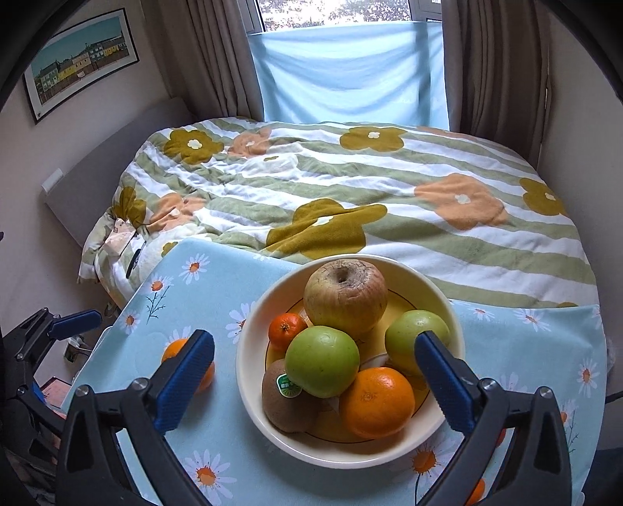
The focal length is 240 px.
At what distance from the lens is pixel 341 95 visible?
111.5 centimetres

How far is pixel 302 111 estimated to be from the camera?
4.132ft

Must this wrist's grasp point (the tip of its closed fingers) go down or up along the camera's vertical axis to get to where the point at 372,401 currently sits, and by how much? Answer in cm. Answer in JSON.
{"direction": "down", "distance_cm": 5.6}

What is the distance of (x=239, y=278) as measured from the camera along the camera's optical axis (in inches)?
11.85

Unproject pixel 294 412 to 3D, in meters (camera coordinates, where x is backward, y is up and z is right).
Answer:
(-0.155, -0.110, -0.013)

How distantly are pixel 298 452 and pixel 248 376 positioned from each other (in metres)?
0.081

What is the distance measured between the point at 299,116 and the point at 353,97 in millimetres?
372

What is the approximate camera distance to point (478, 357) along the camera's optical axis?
0.183 metres

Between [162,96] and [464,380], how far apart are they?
1.836 metres

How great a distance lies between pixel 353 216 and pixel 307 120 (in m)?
1.092

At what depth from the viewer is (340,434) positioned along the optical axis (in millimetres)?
163

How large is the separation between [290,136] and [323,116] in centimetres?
48.6

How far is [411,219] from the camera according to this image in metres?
0.526

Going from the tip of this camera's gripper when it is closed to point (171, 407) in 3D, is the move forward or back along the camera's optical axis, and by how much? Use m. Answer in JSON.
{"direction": "back", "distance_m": 0.066}

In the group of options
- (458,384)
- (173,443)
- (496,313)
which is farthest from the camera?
(496,313)

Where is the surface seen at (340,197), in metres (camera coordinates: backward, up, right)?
(-0.665, 0.197, 0.081)

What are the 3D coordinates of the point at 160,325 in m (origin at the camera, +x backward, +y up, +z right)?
(-0.274, -0.083, -0.209)

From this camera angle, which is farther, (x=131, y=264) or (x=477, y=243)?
(x=131, y=264)

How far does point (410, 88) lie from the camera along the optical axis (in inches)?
37.69

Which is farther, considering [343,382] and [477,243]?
[477,243]

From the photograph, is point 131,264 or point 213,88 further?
point 213,88

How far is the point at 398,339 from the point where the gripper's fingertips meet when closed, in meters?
0.079

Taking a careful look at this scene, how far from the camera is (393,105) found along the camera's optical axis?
1071mm

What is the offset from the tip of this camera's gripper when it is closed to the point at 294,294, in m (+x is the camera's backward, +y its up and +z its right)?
(-0.120, 0.007, -0.020)

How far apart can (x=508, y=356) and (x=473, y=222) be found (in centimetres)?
44.4

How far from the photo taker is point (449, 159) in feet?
2.290

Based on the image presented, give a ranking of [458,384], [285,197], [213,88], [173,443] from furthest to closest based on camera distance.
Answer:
1. [213,88]
2. [285,197]
3. [173,443]
4. [458,384]
